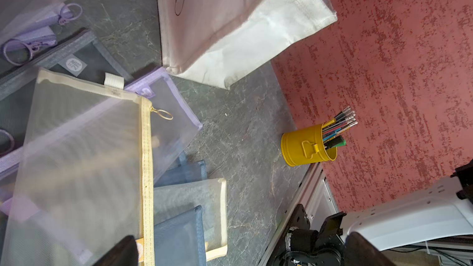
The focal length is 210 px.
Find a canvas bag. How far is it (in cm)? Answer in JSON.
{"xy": [239, 6], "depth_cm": 25.8}
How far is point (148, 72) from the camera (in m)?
0.313
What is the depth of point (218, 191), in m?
0.355
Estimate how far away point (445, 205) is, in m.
0.271
